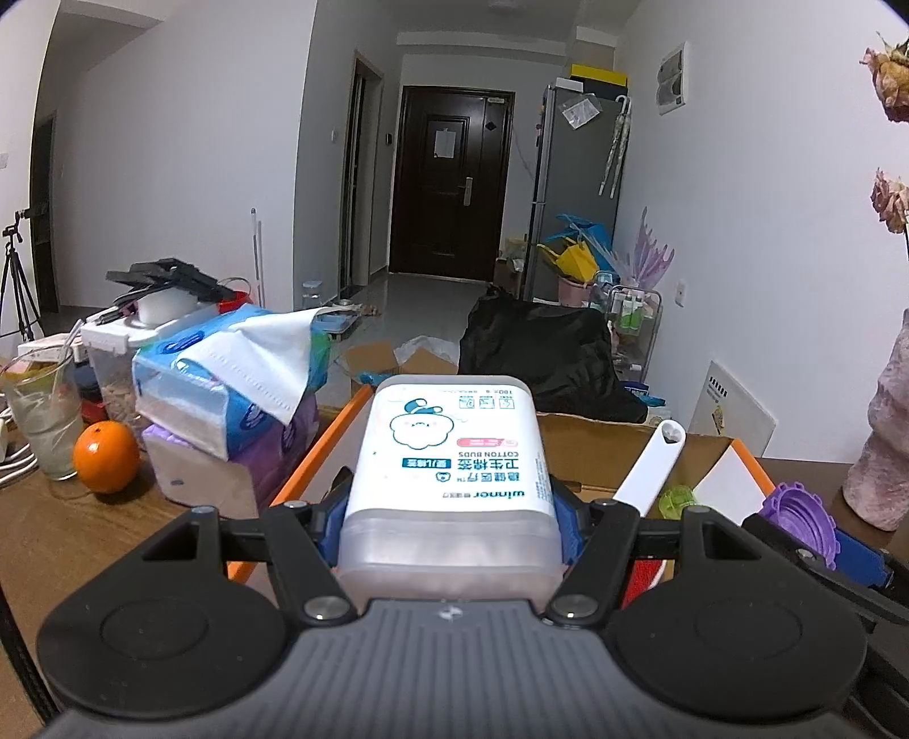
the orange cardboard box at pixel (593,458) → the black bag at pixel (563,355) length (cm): 106.0
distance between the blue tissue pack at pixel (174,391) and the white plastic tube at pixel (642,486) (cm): 32.9
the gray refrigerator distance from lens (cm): 248.4
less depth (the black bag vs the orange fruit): orange fruit
